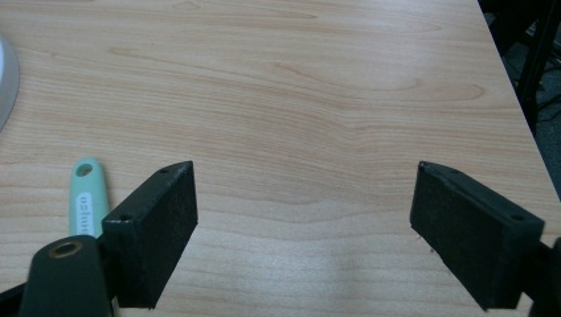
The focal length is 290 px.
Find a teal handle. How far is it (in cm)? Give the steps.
Position in the image: (87, 198)
Opposite edges: (69, 197), (107, 197)
Span in the image = 107 - 69 = 38 px
Real span: about 1.7 cm
Depth = focal length * real span / span in the image = 290 * 1.7 / 38 = 13.0 cm
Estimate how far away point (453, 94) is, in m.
0.191
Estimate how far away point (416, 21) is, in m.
0.228
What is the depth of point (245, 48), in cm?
20.3
